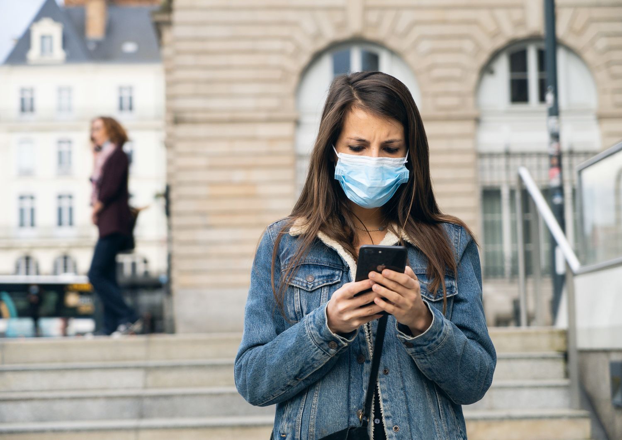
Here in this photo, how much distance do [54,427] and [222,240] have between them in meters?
9.38

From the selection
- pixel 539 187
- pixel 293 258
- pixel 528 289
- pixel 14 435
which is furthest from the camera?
pixel 539 187

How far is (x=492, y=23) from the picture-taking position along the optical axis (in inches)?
602

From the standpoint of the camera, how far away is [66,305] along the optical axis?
81.4 feet

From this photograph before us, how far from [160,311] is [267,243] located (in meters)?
31.6

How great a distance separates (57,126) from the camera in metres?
52.4

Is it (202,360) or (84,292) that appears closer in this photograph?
(202,360)

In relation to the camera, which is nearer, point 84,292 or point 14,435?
point 14,435

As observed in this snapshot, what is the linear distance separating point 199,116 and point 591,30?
26.0ft

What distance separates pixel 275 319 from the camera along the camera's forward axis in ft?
6.90

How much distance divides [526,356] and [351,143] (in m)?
4.61

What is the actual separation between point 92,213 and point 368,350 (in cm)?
578

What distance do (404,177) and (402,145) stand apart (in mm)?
90

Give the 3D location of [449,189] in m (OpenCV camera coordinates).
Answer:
(2.70, -0.60, 15.00)

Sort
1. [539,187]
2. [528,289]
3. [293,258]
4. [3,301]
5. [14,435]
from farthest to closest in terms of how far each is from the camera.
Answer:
[3,301], [539,187], [528,289], [14,435], [293,258]

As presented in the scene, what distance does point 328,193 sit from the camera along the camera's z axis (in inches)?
87.0

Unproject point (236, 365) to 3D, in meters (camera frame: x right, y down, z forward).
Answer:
(-0.20, 0.39, 2.05)

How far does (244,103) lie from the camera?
15047 mm

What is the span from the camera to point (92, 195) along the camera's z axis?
7273 mm

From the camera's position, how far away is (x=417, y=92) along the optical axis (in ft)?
50.7

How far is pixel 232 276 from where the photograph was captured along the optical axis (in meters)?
14.8

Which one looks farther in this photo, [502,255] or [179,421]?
[502,255]

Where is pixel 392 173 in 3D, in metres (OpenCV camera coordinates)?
(0.23, -0.13, 2.12)
